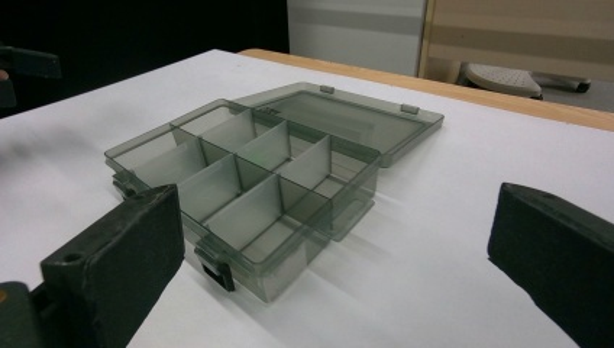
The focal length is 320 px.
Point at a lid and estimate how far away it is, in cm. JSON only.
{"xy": [378, 123], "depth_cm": 34.6}
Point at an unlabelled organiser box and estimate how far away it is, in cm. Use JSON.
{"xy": [274, 177], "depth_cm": 22.1}
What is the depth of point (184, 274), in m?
0.210
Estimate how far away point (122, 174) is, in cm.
24.8
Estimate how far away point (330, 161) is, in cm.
27.5
